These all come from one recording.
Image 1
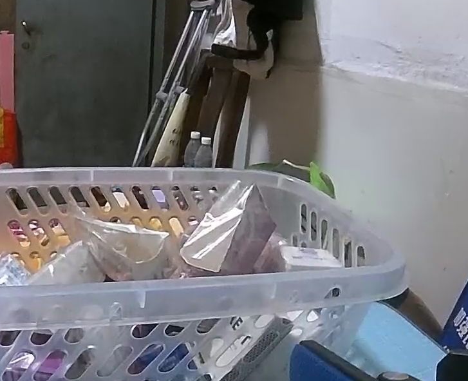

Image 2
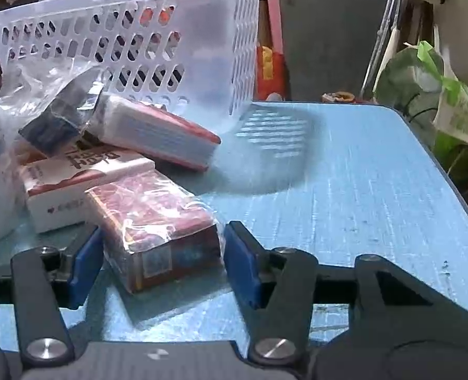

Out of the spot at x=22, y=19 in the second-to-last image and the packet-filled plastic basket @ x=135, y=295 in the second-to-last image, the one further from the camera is the spot at x=22, y=19 in the second-to-last image.
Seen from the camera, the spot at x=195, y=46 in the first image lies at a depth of 176.2cm.
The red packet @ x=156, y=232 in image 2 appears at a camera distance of 12.8cm.
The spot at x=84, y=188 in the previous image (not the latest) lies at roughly 36.0cm from the camera.
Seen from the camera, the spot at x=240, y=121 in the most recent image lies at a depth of 36.2cm.
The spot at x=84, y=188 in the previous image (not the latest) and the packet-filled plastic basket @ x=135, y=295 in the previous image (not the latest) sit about 18.2cm from each other.
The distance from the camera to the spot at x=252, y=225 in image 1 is 30.9cm.
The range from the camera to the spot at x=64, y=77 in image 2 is 20.8cm.
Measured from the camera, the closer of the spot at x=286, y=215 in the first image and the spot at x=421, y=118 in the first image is the spot at x=286, y=215 in the first image.
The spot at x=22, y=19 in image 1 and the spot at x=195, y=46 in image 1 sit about 109.3cm from each other.
